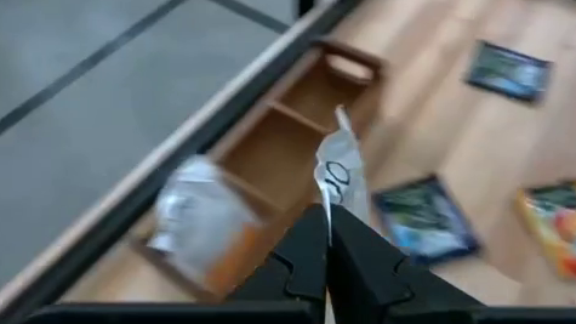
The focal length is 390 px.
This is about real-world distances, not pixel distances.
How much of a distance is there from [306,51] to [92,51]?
1619 mm

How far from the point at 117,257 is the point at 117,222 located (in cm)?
2.8

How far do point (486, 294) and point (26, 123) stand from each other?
171.5cm

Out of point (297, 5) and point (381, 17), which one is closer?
point (381, 17)

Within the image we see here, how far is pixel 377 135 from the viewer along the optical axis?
372mm

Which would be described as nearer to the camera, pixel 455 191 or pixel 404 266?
pixel 404 266

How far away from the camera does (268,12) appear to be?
5.859 feet

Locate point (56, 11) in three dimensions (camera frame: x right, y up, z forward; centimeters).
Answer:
(-113.5, 73.7, 192.4)

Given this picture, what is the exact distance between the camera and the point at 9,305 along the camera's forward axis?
294 millimetres

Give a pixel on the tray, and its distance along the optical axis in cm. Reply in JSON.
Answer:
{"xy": [268, 154], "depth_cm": 35.8}

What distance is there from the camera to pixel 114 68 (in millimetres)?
1660

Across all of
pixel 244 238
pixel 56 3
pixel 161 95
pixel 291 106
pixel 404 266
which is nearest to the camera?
pixel 404 266

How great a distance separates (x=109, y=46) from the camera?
174.4 centimetres

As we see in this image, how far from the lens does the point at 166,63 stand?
1649 millimetres

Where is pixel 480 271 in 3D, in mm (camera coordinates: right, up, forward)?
(147, -83, 296)

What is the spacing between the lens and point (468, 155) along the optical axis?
1.159 feet

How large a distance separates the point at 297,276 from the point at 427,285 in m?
0.021

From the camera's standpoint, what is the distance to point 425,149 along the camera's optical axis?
0.360 m
